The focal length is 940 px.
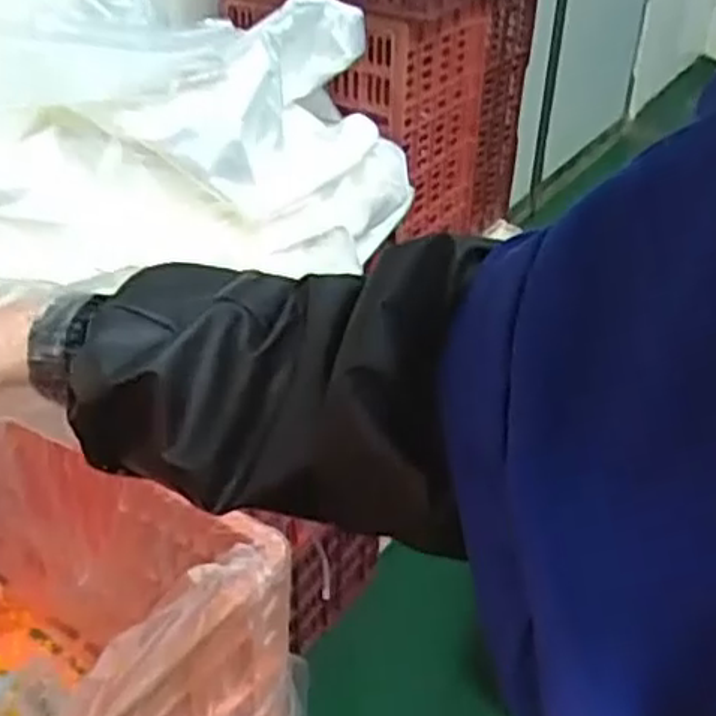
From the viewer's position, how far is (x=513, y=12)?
140.0 cm

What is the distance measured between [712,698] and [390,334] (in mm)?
155

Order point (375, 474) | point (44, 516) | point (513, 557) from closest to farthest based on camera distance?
point (513, 557) < point (375, 474) < point (44, 516)

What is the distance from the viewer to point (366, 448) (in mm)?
344

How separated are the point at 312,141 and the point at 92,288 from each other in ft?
2.078

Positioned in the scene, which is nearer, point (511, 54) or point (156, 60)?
point (156, 60)

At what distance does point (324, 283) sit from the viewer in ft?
1.240

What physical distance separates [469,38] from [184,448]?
1.021 metres

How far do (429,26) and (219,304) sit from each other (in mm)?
870

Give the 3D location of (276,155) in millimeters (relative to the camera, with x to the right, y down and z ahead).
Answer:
(-83, -206, 944)

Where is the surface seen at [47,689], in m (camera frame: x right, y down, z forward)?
(-0.267, 0.285, 0.824)

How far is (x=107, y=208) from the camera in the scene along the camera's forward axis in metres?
0.914

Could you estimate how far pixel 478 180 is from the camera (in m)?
1.561

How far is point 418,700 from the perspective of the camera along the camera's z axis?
4.151 feet

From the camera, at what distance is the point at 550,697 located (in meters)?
0.284

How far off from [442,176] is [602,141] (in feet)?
5.253

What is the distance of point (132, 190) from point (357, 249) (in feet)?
0.845

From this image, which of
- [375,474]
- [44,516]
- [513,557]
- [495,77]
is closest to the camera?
[513,557]

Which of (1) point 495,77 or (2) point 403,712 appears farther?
(1) point 495,77

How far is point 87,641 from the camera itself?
0.865 m

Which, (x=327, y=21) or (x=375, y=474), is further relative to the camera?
(x=327, y=21)

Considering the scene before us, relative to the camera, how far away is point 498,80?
1477mm

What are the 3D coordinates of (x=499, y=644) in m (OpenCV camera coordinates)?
(0.045, 0.090, 0.299)
